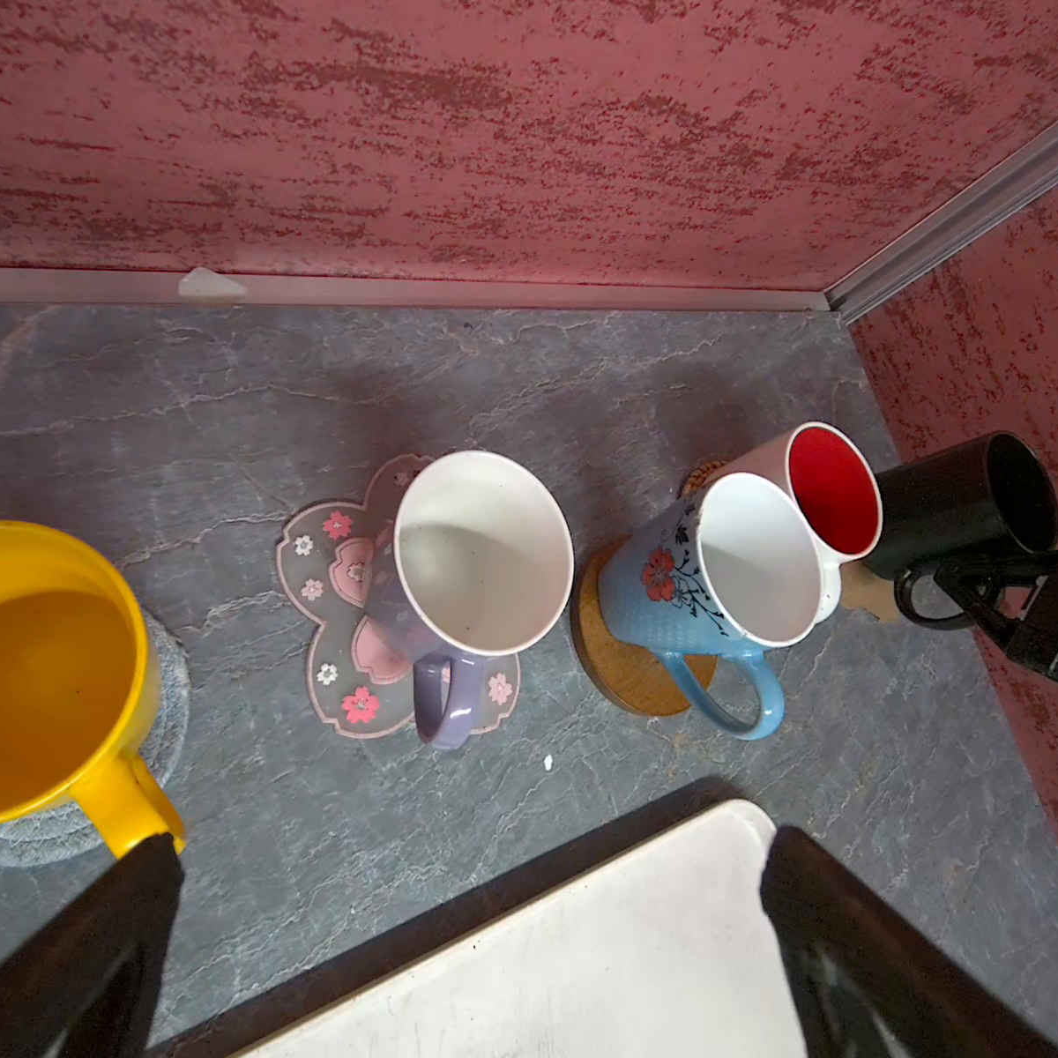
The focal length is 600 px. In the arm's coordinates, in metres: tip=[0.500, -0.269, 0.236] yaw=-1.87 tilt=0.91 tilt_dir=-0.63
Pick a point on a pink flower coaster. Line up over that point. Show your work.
Pink flower coaster: at (327, 604)
Spot straight below the gripper: (292, 805)
Error right in the picture ~ 0.007 m
Error up in the picture ~ 0.091 m
Picture right, in the arm's axes = (cos(yaw), sin(yaw)) = (cos(-1.87), sin(-1.87)) = (-0.295, -0.956)
Picture up, in the arm's axes = (-sin(yaw), cos(yaw)) = (0.956, -0.295)
Move = error right * picture right + error up * picture up = 0.007 * (-0.295, -0.956) + 0.091 * (0.956, -0.295) = (0.085, -0.034) m
Target = tip + move = (0.500, -0.269) + (0.085, -0.034) = (0.585, -0.303) m
Distance to move = sqrt(0.085**2 + (-0.034)**2) = 0.092 m
Lined up before moving (within 0.02 m)? 0.092 >= 0.02, so no
